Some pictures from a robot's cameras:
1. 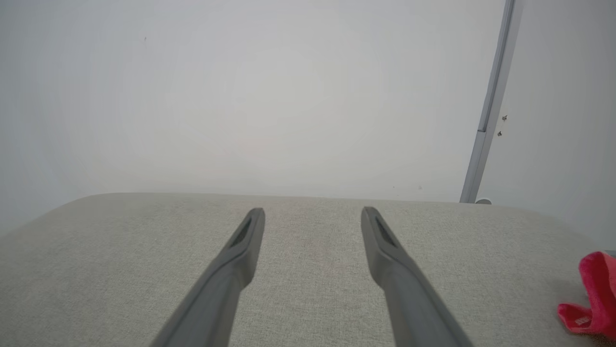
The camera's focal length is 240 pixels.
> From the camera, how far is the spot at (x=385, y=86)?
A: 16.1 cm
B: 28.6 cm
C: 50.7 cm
C
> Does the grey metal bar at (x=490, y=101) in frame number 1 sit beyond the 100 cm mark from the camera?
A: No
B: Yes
A
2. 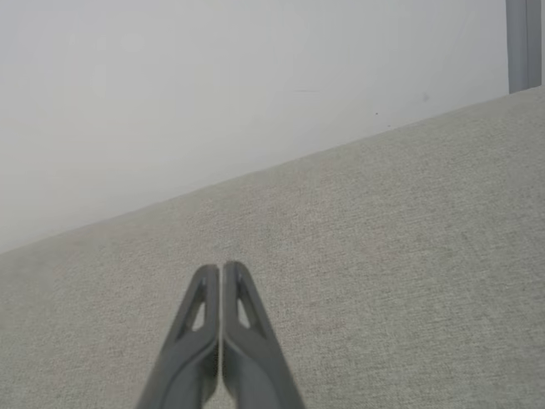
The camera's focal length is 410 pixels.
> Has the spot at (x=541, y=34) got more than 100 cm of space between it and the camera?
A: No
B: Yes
A
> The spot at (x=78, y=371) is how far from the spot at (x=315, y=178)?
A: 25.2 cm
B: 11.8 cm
A
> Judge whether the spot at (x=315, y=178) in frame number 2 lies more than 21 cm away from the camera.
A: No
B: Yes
B
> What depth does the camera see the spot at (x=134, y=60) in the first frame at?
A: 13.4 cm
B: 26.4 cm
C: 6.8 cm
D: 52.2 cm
D
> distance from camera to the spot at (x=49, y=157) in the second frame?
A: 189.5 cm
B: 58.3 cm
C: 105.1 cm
B
